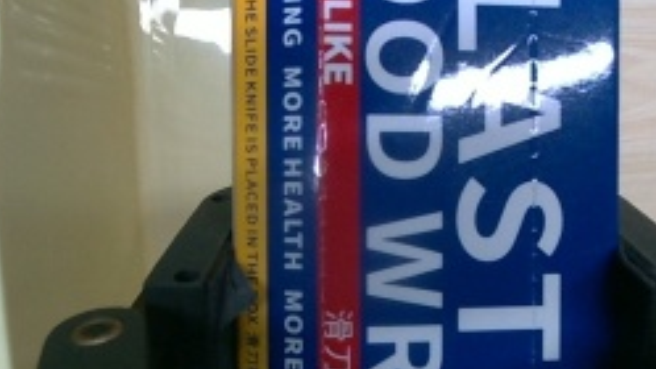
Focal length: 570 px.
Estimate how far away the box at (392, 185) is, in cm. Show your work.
True size ≈ 5.4 cm
Edge pixels: (235, 185), (615, 185)
Apparent size = 615 − 235 = 380 px
Depth = focal length × true size / apparent size = 570 × 5.4 / 380 = 8.1 cm
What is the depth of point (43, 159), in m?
0.20
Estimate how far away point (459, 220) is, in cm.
8.1
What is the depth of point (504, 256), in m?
0.08
